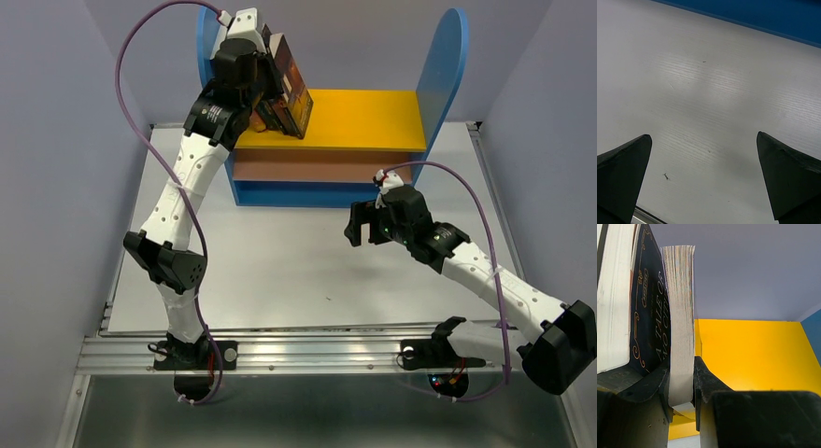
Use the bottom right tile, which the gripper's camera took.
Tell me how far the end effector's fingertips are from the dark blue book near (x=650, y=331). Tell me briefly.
Right now, the dark blue book near (x=650, y=331) is 3.6 cm from the gripper tips.
